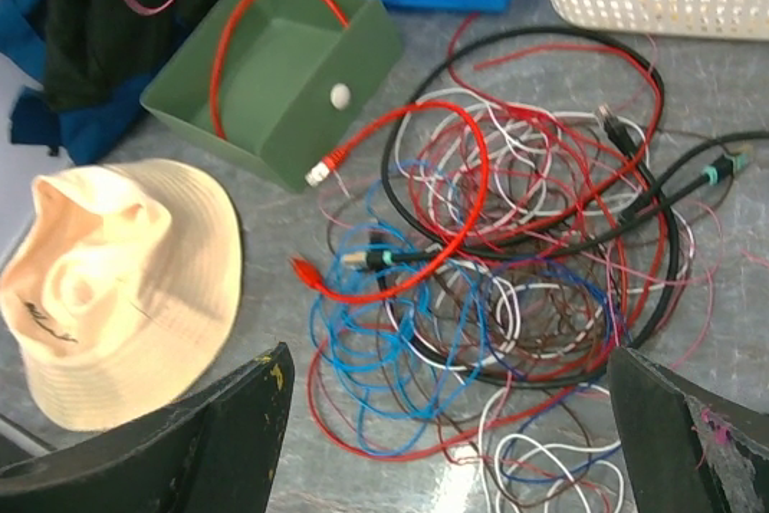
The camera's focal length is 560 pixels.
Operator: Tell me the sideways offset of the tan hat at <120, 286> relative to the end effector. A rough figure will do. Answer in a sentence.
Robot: The horizontal offset in the image from the tool tip to the tan hat at <120, 286> is 26 cm to the left.
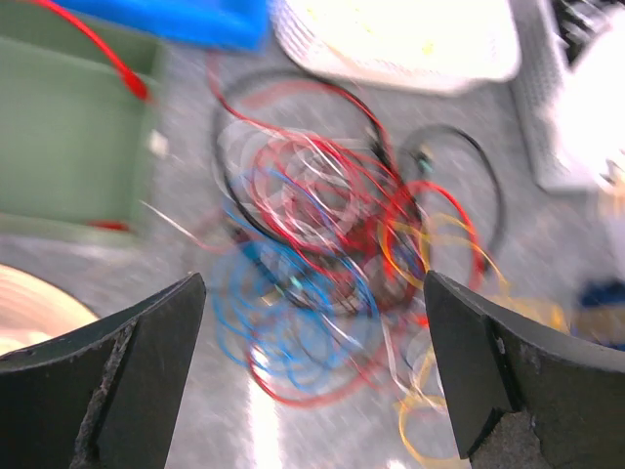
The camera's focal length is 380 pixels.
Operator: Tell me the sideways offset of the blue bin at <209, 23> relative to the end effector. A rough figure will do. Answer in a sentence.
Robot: The horizontal offset in the image from the tool tip to the blue bin at <209, 23> is 11 cm to the left.
